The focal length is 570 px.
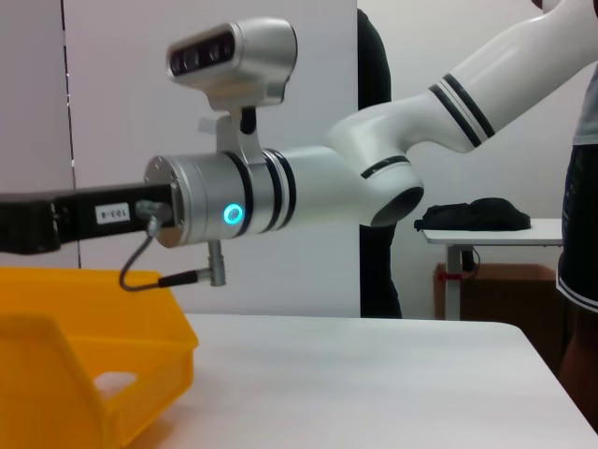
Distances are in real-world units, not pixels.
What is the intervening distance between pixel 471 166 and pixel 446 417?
232.5 cm

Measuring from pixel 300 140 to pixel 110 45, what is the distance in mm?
296

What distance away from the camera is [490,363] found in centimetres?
59.9

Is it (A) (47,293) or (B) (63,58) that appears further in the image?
(B) (63,58)

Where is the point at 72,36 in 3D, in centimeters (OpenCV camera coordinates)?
(-30.7, -26.5, 80.1)

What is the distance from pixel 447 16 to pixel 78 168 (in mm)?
2173

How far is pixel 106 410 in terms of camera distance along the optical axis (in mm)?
364

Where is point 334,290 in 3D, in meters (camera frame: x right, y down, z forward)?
(0.058, 0.089, 0.797)

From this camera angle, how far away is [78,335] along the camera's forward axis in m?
0.512

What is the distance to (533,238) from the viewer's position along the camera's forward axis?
1885 millimetres

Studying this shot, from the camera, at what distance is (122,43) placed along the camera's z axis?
795mm

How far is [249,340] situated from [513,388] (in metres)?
0.302

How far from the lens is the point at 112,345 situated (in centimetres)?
49.9

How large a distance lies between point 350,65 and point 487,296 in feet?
5.856

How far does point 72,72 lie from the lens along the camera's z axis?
2.646 feet

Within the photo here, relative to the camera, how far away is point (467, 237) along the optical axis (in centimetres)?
194.0

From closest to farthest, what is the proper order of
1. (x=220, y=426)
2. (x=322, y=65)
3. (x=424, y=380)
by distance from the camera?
(x=220, y=426), (x=424, y=380), (x=322, y=65)

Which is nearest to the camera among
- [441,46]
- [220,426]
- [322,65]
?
[220,426]

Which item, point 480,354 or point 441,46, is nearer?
point 480,354

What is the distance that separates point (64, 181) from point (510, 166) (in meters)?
2.267

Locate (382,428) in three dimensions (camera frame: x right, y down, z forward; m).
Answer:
(0.072, 0.163, 0.462)

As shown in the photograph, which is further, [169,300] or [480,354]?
[480,354]

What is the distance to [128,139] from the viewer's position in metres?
0.811
